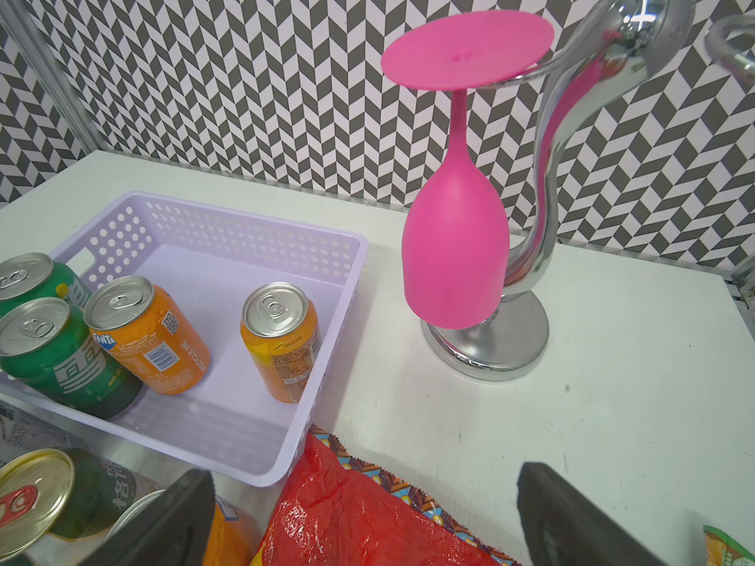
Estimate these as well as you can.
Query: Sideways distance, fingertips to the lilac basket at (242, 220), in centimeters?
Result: 12.5 centimeters to the left
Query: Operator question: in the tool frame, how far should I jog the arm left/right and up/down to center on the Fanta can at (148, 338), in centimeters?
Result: 16.9 centimeters to the left / 6.4 centimeters down
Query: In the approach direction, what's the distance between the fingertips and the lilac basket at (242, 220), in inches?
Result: 12.5 inches
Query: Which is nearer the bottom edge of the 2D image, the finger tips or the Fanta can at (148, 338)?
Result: the finger tips
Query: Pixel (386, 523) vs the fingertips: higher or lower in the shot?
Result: lower
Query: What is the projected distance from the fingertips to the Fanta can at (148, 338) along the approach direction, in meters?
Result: 0.160 meters
